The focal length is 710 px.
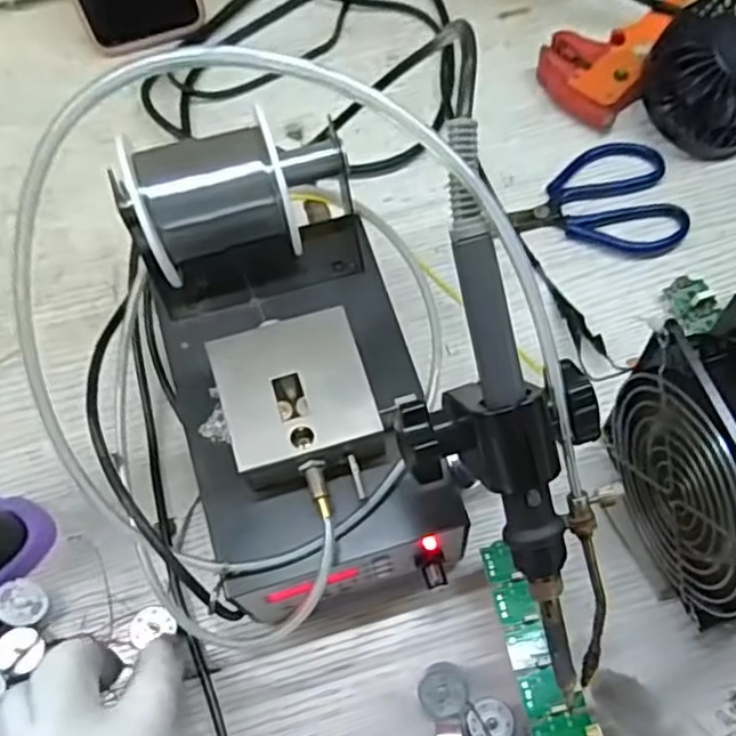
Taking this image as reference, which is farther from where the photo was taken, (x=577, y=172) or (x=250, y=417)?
(x=577, y=172)

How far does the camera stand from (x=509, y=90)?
1.674 feet

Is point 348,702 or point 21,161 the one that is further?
point 21,161

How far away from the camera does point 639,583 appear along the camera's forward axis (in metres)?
0.34

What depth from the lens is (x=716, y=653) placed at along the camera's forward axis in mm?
324

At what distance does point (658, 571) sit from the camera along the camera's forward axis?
1.111 feet

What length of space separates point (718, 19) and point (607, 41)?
0.08 metres

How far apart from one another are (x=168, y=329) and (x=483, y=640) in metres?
0.22

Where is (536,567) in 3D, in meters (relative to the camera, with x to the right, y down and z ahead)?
(0.062, 0.074, 0.241)

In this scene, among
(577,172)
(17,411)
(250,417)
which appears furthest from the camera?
(577,172)

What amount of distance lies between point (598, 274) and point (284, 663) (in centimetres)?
29.3

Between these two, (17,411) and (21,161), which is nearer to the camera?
(17,411)

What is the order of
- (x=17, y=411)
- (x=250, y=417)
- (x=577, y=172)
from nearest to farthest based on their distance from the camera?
1. (x=250, y=417)
2. (x=17, y=411)
3. (x=577, y=172)

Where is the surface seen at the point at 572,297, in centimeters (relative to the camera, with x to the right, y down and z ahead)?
(12.7, -3.7, 43.9)

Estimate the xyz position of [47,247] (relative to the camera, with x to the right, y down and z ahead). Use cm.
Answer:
(-19.4, -6.4, 48.3)

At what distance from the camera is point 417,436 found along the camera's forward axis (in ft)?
0.84

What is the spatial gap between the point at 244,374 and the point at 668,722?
0.773 feet

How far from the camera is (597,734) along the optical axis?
0.28 metres

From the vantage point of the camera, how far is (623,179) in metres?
0.48

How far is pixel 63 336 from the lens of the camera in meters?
0.46

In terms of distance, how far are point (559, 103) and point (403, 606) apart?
13.55 inches

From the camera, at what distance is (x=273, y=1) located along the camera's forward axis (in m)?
0.56

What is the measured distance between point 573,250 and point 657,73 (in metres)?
0.12
